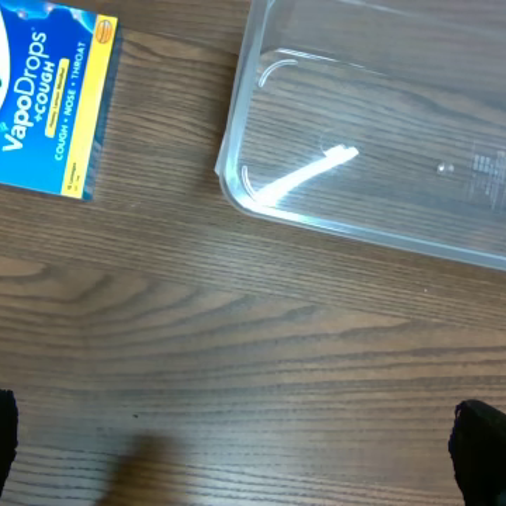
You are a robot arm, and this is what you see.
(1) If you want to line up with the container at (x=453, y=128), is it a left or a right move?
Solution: right
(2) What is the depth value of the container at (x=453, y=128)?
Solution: 0.323 metres
